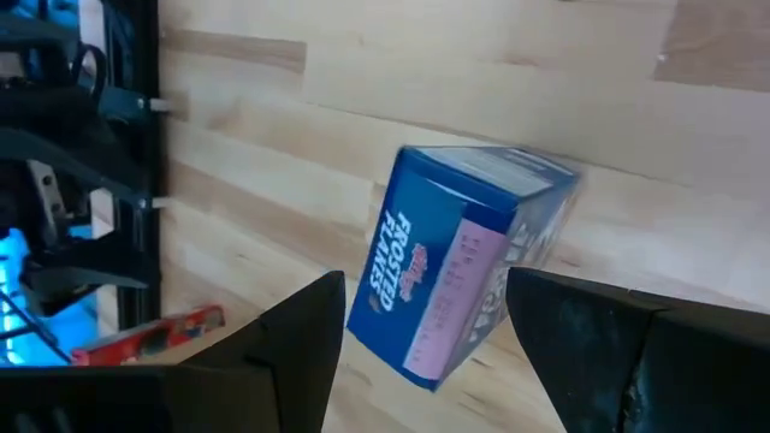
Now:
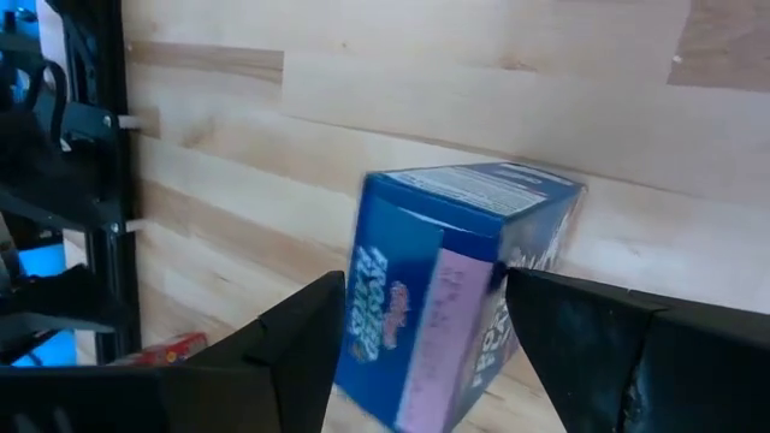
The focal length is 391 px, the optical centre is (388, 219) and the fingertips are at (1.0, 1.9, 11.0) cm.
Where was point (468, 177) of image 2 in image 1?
[484, 159]
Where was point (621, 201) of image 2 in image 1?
[613, 188]
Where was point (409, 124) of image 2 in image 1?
[421, 112]
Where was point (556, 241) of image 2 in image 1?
[553, 222]
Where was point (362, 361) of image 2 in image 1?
[378, 311]
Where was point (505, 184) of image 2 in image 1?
[516, 168]
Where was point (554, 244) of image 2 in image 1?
[551, 225]
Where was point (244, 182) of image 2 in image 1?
[264, 163]
